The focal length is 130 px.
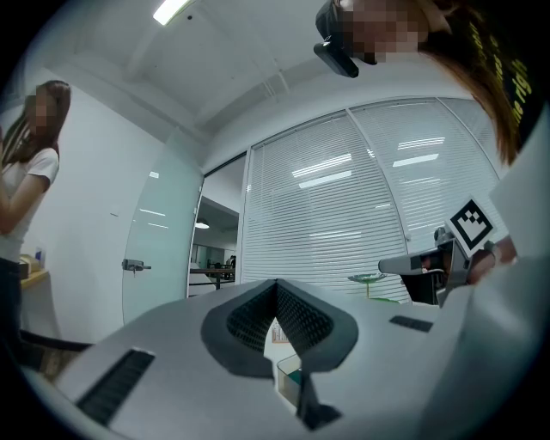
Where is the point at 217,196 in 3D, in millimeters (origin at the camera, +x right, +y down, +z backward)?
(-1071, -416, -2287)

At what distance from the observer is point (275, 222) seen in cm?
96.1

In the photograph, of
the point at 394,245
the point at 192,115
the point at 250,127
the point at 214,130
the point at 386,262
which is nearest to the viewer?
the point at 386,262

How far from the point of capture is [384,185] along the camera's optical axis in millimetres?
663

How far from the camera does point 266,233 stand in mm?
964

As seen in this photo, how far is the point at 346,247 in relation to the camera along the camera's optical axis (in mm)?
684

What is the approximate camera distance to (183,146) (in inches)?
64.76

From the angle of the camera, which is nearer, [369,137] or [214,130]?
[369,137]

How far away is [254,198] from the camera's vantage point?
1.14 m

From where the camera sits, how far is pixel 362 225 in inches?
26.59

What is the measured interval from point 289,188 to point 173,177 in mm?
1464

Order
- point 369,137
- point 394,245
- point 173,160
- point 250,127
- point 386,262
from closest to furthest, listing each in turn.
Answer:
point 386,262 < point 394,245 < point 369,137 < point 173,160 < point 250,127

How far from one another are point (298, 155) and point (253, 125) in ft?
3.31

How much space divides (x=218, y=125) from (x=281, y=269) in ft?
8.95

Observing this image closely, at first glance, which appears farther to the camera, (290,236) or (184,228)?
(184,228)

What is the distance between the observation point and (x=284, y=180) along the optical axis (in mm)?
1053

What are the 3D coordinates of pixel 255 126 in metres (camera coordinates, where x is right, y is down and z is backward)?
(-0.261, -1.230, -1.511)

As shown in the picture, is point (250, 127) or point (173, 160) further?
point (250, 127)

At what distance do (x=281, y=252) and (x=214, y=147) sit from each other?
209.3cm

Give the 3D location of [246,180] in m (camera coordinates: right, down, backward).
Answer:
(-0.287, -0.374, -1.238)

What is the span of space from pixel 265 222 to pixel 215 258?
4.00 m

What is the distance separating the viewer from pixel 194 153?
1.84 metres

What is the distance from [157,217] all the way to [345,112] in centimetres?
222.6
